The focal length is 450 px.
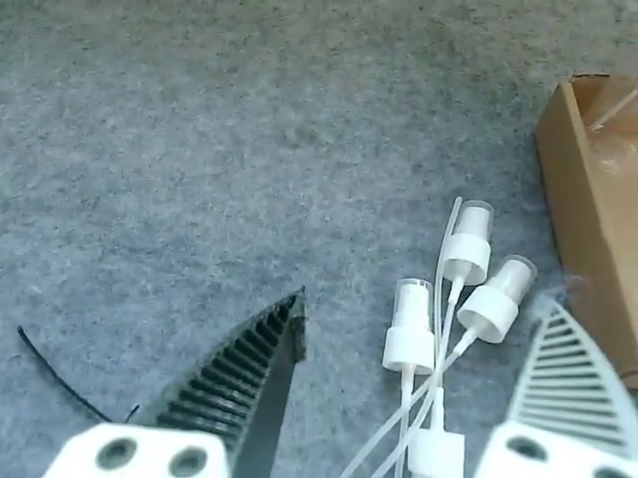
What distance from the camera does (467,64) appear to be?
0.300 metres

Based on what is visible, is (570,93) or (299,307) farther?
(570,93)

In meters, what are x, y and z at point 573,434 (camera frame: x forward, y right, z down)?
(0.076, 0.043, 0.033)

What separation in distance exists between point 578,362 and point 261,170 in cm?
19.9

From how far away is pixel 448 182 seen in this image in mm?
257

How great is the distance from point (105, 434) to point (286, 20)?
0.306m

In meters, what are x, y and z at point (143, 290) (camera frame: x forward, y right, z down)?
(0.227, -0.088, 0.025)

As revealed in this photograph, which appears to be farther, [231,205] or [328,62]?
[328,62]

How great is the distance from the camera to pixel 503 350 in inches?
8.44

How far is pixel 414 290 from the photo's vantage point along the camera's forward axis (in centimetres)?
21.3

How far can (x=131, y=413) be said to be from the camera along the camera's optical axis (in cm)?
20.1

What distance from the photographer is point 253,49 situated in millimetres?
305

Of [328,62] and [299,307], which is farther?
[328,62]

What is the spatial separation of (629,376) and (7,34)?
41.8 centimetres

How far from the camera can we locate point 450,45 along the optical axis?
308mm

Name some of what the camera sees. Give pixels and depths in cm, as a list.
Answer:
- loose spray tops (466, 243): 21.7 cm

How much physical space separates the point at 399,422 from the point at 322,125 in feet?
0.565

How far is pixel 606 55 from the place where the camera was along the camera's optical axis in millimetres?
305
